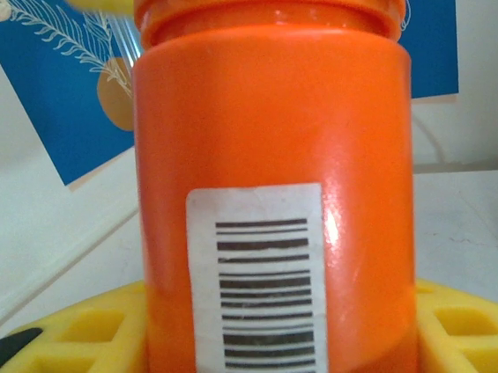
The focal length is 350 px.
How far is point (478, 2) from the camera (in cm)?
53.8
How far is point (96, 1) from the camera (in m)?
0.143
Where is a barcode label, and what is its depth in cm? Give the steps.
Location: (254, 238)
Edge pixels: (191, 283), (323, 278)
Size in the image = √((323 − 191)² + (283 − 278)²) = 132 px
Physical size ≈ 2.0 cm
Depth = focal length × physical size ÷ size in the image = 350 × 2.0 ÷ 132 = 5.3 cm
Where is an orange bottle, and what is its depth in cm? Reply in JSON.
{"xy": [271, 74], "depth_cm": 5.1}
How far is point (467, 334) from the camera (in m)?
0.066
